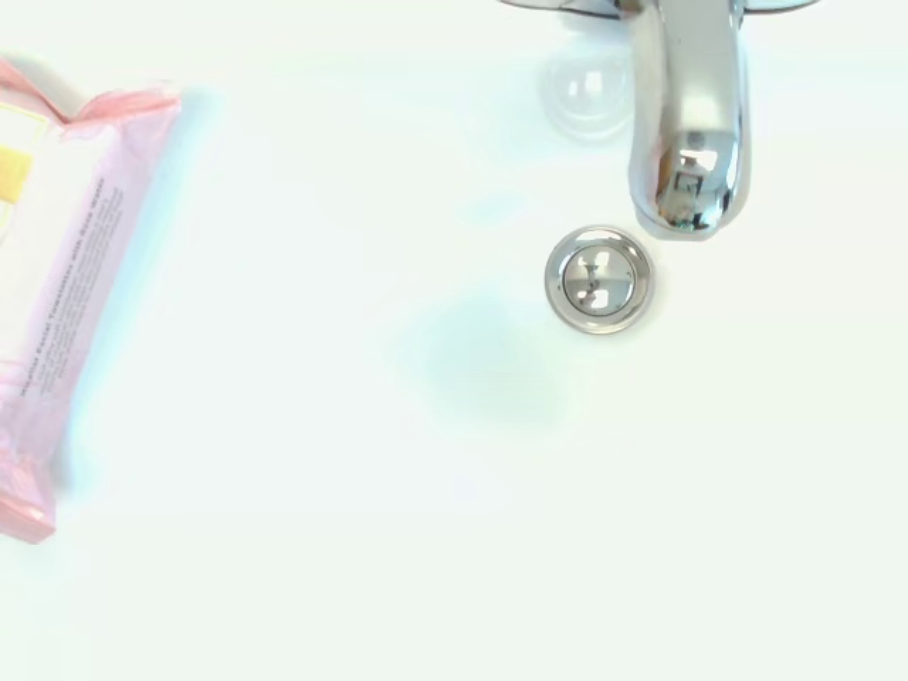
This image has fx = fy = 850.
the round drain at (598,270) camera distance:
17.6 inches
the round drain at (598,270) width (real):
2.2 inches
